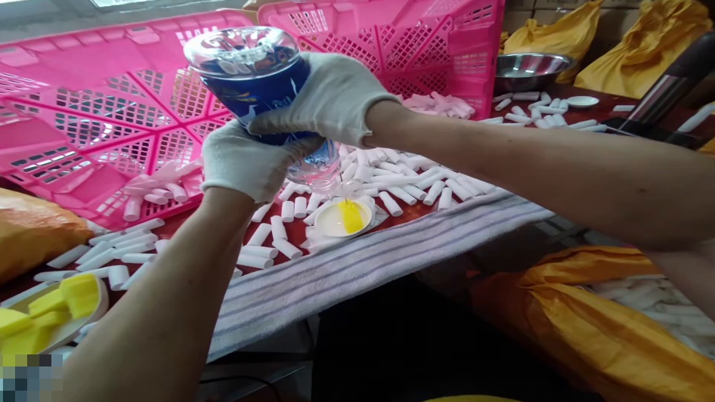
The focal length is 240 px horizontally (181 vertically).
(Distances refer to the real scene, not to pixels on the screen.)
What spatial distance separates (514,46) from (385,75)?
1.143 m

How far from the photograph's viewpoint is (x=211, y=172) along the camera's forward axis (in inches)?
8.49

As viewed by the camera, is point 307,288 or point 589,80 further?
point 589,80

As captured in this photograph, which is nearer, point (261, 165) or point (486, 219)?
point (261, 165)

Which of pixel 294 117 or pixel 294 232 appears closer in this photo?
pixel 294 117

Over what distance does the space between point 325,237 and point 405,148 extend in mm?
277

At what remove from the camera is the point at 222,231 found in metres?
0.209

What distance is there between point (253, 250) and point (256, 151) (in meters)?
0.265

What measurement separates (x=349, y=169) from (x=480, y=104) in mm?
449

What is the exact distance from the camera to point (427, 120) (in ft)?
0.529

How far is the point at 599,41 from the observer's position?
103.1 centimetres

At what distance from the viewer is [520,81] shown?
691 millimetres

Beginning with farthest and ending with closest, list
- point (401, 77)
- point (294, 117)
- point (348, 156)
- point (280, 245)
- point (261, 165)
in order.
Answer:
point (401, 77) > point (348, 156) > point (280, 245) > point (261, 165) > point (294, 117)

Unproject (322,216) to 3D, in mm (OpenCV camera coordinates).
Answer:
(-61, 37, 439)

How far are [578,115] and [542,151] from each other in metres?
0.713

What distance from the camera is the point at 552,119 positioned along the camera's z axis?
0.553 meters

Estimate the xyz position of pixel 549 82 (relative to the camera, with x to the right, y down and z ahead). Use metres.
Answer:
(0.591, -0.486, 0.673)

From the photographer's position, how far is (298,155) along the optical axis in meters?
0.238

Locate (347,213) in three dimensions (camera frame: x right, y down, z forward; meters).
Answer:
(-0.016, 0.027, 0.408)

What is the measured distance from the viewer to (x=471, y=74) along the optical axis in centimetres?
59.4

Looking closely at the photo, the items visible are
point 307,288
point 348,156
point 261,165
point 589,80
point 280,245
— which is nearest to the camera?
point 261,165

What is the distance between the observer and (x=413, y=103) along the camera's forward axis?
0.698m

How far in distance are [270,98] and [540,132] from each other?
194mm
